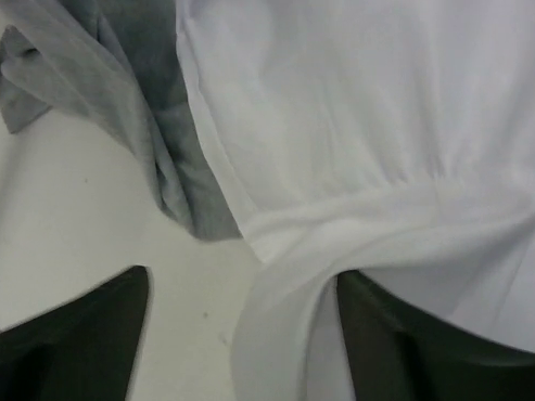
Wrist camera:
In the gripper's forward direction, the gap from the tips to the white cloth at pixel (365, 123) measures 7 centimeters.
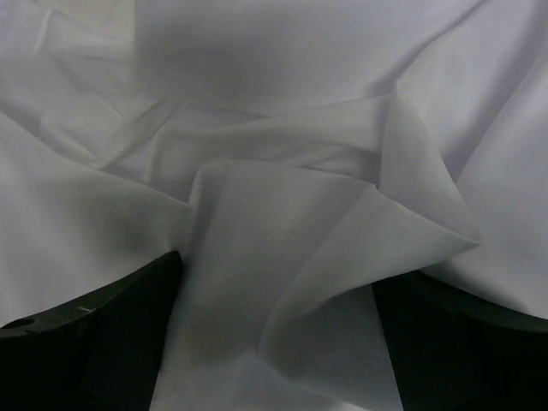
In the gripper's forward direction, the gap from the tips to the white cloth at pixel (347, 145) measures 2 centimeters.
